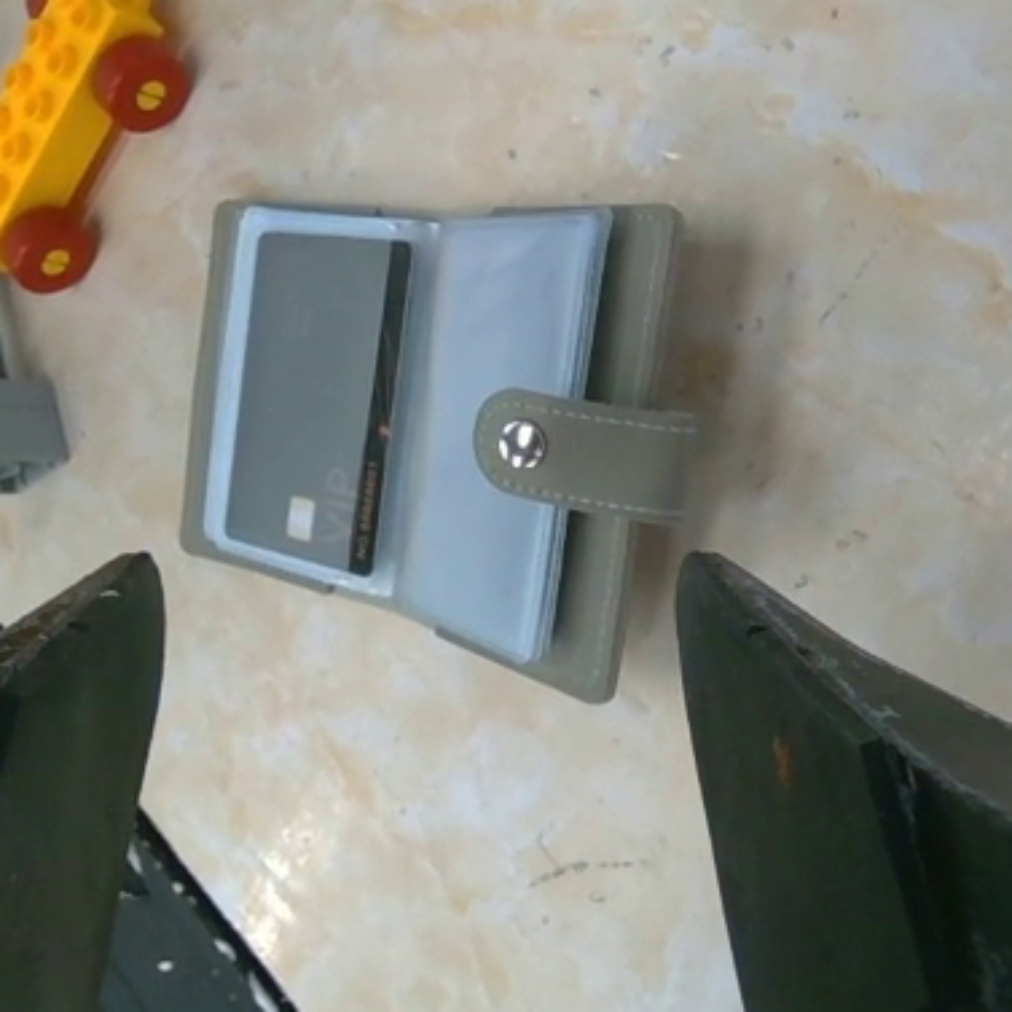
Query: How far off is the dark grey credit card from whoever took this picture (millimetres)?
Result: Around 305 mm.
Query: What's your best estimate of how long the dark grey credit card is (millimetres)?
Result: I'd guess 85 mm.
